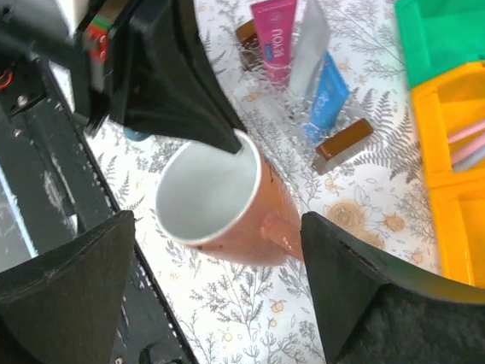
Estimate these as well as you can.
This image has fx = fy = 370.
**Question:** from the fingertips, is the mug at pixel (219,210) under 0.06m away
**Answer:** no

